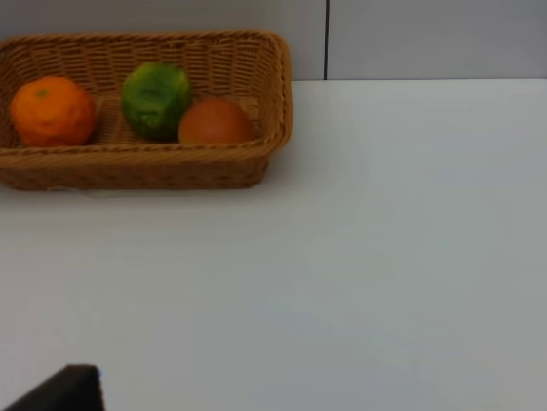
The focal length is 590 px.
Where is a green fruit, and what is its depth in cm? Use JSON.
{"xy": [157, 98], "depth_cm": 54.3}
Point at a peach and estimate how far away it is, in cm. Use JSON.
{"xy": [215, 121], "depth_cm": 53.2}
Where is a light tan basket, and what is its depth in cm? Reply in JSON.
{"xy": [147, 169], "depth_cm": 51.7}
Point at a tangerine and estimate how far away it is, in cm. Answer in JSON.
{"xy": [52, 109], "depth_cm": 53.3}
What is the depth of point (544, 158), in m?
0.59
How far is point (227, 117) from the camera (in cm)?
53.7
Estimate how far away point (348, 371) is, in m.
0.42
